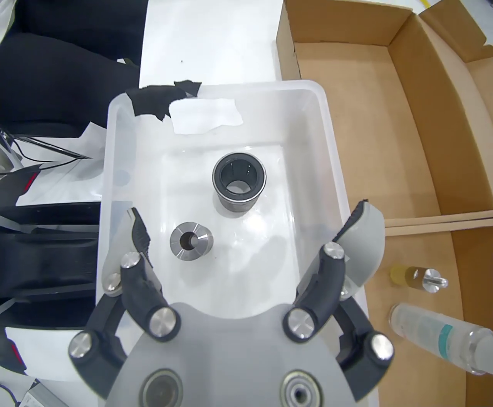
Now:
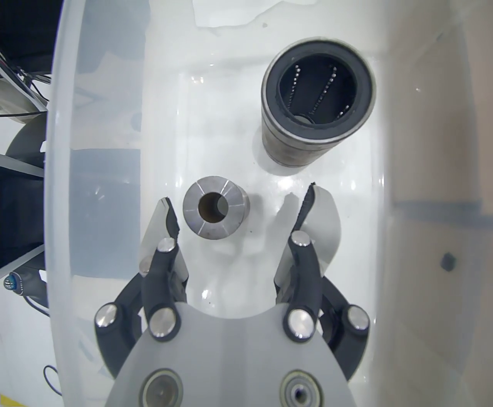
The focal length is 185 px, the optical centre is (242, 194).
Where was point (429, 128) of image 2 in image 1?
[306, 186]
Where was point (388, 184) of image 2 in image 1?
[297, 218]
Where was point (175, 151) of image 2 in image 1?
[159, 206]
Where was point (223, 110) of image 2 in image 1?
[192, 178]
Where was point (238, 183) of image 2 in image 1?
[204, 225]
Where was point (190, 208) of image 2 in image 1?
[174, 242]
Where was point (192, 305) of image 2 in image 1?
hidden
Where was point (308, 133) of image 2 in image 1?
[236, 197]
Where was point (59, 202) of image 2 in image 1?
[107, 241]
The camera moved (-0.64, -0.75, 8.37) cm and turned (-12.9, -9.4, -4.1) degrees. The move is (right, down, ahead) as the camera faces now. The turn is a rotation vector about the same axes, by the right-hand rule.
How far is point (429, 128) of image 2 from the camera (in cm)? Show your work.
Same point in image 1: (306, 186)
Lens distortion: too large to triangulate
Estimated depth ≈ 10.1 cm
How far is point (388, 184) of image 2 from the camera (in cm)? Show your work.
Same point in image 1: (297, 218)
Lens distortion: too large to triangulate
Estimated depth ≈ 13.6 cm
